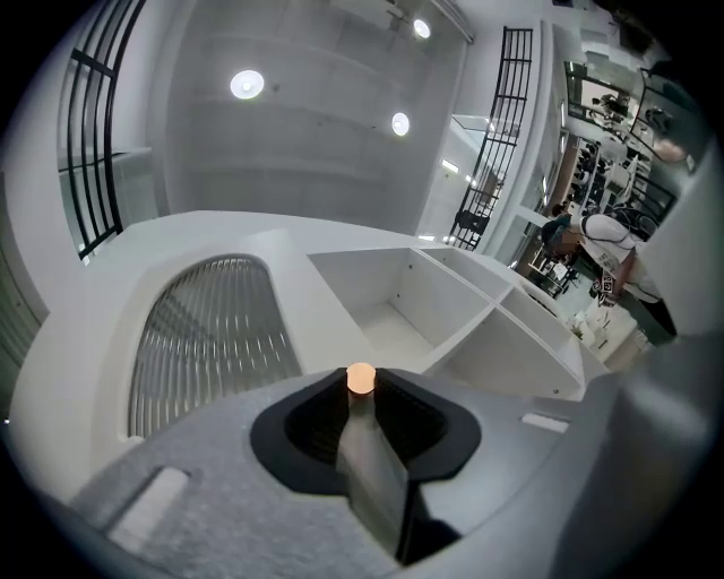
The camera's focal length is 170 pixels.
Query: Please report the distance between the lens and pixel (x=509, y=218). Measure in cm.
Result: about 282 cm
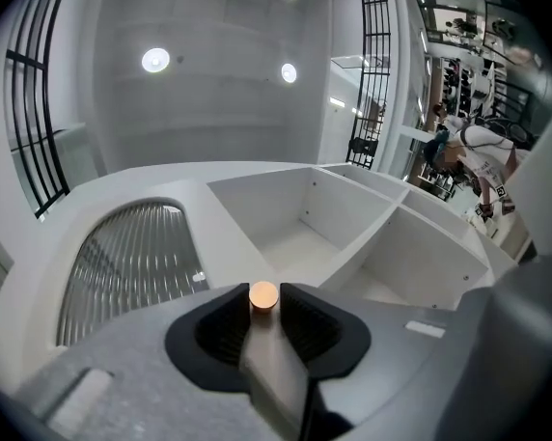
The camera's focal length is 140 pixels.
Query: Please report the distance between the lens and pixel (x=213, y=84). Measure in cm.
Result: about 280 cm
